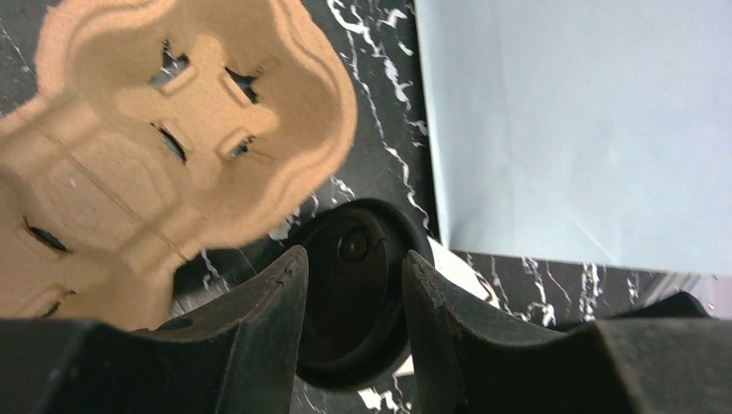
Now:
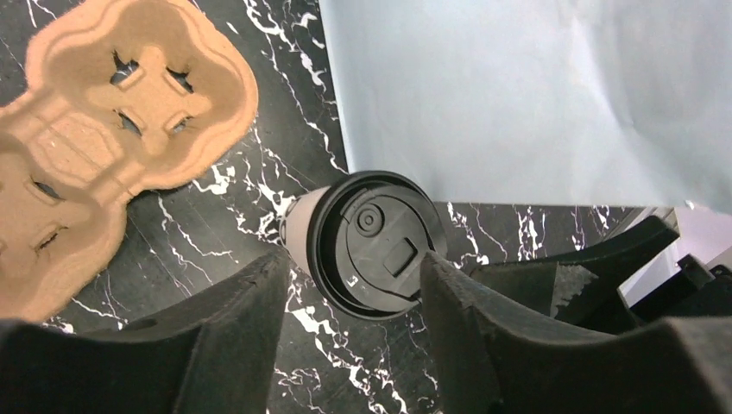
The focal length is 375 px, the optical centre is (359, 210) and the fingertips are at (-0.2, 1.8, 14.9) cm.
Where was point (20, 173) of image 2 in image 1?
[9, 214]
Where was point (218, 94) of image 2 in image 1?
[295, 108]
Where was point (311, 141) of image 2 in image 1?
[389, 171]
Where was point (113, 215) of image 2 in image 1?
[156, 290]
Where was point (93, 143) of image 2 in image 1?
[135, 182]
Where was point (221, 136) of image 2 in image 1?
[308, 172]
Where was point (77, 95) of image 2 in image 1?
[105, 101]
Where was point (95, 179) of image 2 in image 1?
[133, 237]
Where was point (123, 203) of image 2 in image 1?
[171, 271]
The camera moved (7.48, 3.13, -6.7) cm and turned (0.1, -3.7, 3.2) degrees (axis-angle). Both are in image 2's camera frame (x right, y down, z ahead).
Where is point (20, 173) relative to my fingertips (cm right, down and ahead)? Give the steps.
Same point in image 1: (9, 214)
Lens distortion: small
Corrected for the turn = (9, 214) rotated by (-0.1, 3.7, -3.2) degrees = (52, 232)
Shift in y = 232 - 173 = 59 px
Pixels from centre = 232 - 210 = 22 px
Depth = (focal length · move down - pixels from centre · move ahead) / shift = (375 · 3.13 - 22 · (-6.7)) / 59 = (1173.75 - (-147.4)) / 59 = 1321.15 / 59 = 22.4 cm
Right of the camera ≈ -20.6 cm
Down from the camera ≈ -2.2 cm
Offset = (right, down, depth) - fingertips = (-20.6, -2.2, 22.4) - (-0.2, 1.8, 14.9) = (-20.4, -4.0, 7.5) cm
Between the fingers? no
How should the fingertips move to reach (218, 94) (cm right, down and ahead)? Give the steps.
Same point in image 1: (295, 108)
Lens distortion: small
Corrected for the turn = (295, 108) rotated by (-0.1, 3.7, -3.2) degrees = (314, 113)
Shift in x = 314 - 218 = 96 px
Pixels from centre = 314 - 359 = -45 px
Depth = (focal length · move right - pixels from centre · move ahead) / shift = (375 · 7.48 - (-45) · (-6.7)) / 96 = (2805 - 301.5) / 96 = 2503.5 / 96 = 26.1 cm
Right of the camera = (x - centre x) · depth / focal length = (218 - 359) · 26.1 / 375 = -9.8 cm
Down from the camera = (y - centre y) · depth / focal length = (94 - 210) · 26.1 / 375 = -8.1 cm
Offset = (right, down, depth) - fingertips = (-9.8, -8.1, 26.1) - (-0.2, 1.8, 14.9) = (-9.6, -9.9, 11.2) cm
Between the fingers? no
